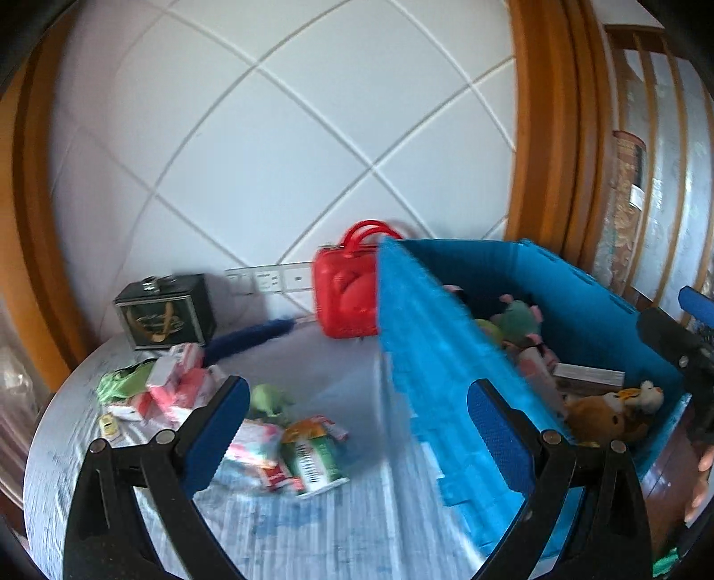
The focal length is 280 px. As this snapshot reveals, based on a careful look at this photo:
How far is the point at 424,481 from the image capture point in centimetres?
39.0

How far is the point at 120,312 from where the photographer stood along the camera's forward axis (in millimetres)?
567

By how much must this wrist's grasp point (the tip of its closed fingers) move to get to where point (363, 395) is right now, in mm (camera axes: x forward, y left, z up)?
(440, -18, -171)

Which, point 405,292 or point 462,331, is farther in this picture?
point 405,292

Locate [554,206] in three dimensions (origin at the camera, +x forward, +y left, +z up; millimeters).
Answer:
(643, -610, 291)

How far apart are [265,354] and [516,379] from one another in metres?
0.618

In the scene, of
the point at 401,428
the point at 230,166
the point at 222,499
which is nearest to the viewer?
the point at 222,499

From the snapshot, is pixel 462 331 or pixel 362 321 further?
pixel 362 321

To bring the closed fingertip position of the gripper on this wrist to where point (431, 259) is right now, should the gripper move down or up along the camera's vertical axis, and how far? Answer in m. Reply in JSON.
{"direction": "up", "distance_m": 0.127}

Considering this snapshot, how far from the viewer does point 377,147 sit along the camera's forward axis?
24.86 inches

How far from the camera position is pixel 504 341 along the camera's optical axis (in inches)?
20.03

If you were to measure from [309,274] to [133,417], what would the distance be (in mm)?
606

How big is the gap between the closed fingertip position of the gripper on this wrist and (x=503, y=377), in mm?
151

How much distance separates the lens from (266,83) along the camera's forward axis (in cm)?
49.2

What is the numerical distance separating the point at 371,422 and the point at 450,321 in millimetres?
313

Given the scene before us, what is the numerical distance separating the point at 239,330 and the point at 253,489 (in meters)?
0.452

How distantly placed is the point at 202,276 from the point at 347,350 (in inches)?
17.95

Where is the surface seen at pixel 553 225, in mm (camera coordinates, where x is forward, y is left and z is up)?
(669, -618, 236)

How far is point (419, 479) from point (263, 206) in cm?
70.4

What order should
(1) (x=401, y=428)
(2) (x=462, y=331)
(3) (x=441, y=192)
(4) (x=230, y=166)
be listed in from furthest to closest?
1. (3) (x=441, y=192)
2. (4) (x=230, y=166)
3. (1) (x=401, y=428)
4. (2) (x=462, y=331)

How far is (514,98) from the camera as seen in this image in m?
0.571

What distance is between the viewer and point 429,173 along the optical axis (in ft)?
2.251

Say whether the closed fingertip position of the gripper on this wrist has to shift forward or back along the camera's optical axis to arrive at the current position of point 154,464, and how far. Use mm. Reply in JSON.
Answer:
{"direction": "back", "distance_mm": 80}

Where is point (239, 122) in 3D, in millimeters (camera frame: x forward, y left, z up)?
(532, 289, 445)

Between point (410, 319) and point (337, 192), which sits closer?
point (410, 319)

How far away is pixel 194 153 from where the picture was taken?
539 millimetres

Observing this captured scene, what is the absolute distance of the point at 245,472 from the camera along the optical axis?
39.2 centimetres
